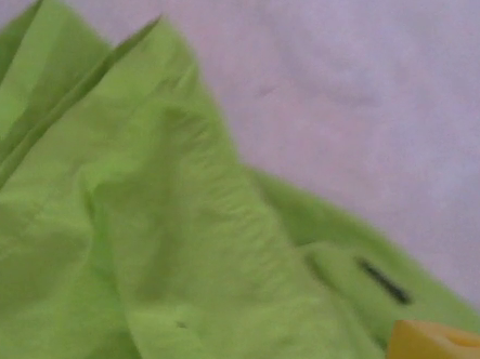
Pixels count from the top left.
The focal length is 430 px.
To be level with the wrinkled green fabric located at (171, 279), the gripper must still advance 0.071 meters.
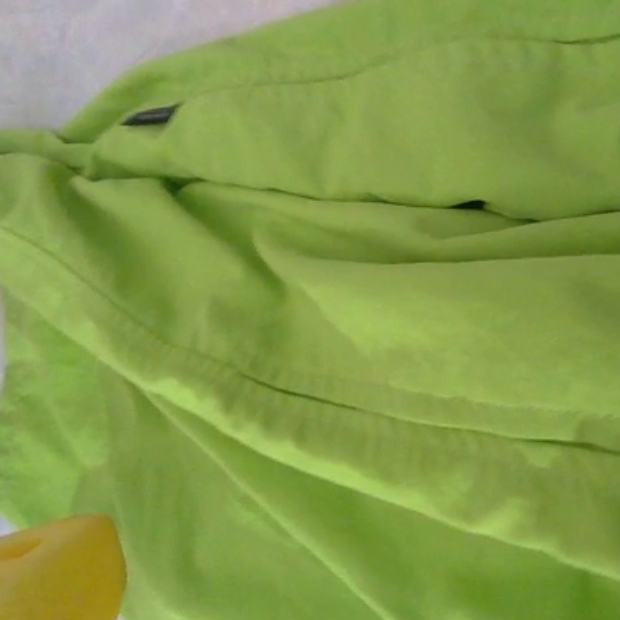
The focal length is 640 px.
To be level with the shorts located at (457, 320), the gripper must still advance 0.085 meters.
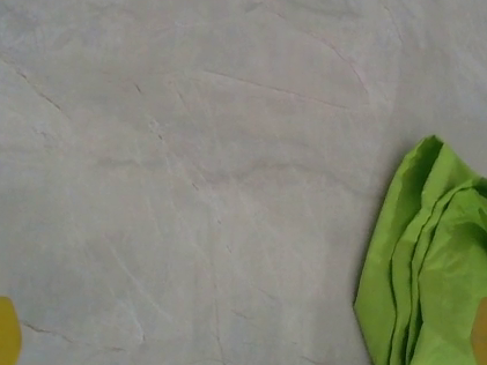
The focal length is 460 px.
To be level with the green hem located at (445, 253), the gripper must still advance 0.171 meters.
